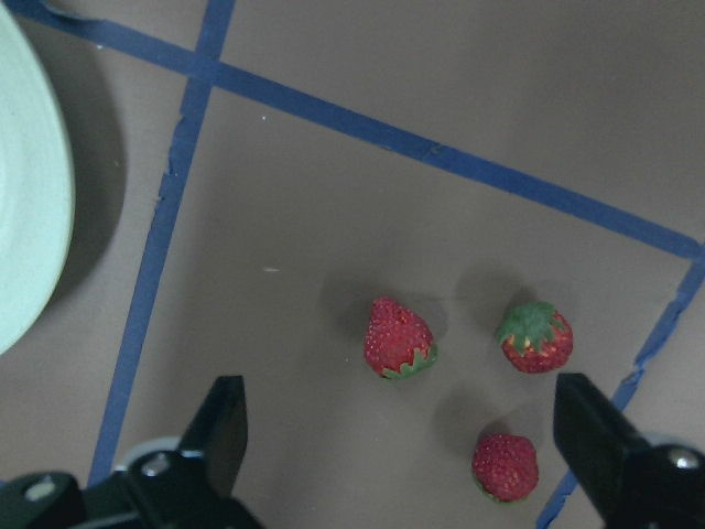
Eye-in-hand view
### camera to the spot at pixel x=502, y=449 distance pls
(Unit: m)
I'd say 0.246m.

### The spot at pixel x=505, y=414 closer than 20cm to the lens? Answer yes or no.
No

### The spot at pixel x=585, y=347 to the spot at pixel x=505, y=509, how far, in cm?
Somewhere around 10.4cm.

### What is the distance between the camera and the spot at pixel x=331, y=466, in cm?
Estimated at 26.8cm.

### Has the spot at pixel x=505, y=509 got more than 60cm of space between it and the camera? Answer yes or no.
No

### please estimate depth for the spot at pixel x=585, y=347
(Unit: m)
Roughly 0.250m.

